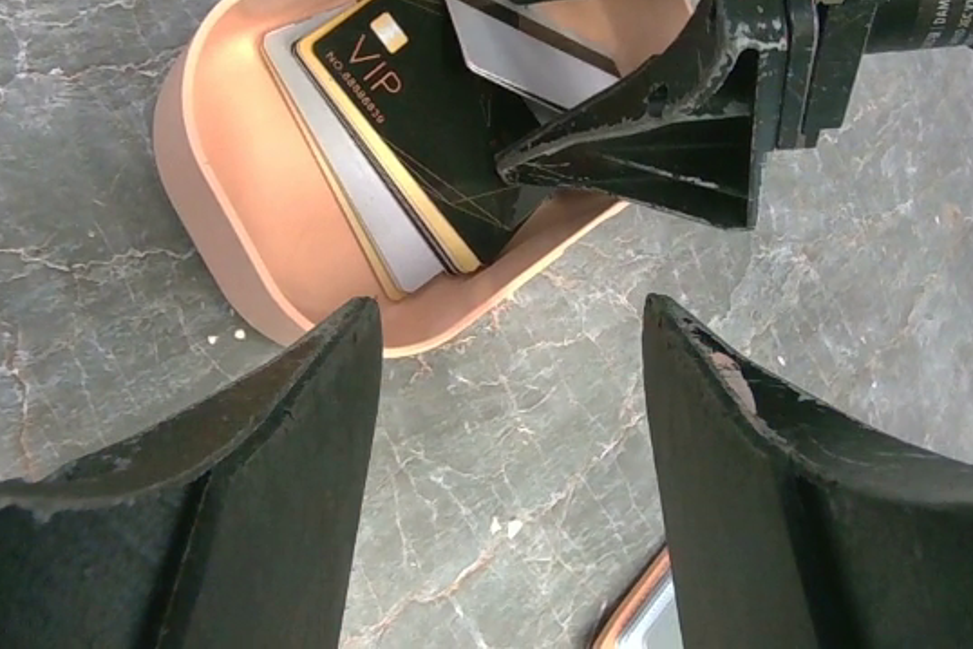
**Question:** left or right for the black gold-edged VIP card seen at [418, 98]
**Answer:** left

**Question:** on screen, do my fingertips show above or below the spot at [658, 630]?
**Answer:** above

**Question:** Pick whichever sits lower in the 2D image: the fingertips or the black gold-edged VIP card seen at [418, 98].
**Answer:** the fingertips

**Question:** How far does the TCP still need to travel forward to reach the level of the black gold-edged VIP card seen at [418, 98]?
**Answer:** roughly 10.1 cm

